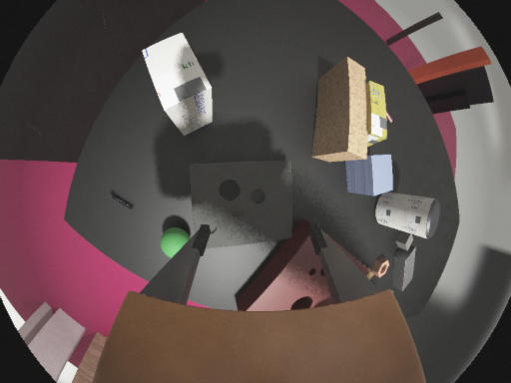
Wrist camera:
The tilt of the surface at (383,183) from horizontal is 0 deg.
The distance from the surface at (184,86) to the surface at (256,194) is 0.141 m.
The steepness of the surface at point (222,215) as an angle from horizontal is 0 deg.
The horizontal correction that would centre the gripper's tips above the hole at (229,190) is 0.029 m.
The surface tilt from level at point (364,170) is 90 deg.
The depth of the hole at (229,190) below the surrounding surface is 0.010 m.
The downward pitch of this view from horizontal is 76 deg.
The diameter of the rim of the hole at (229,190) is 0.024 m.
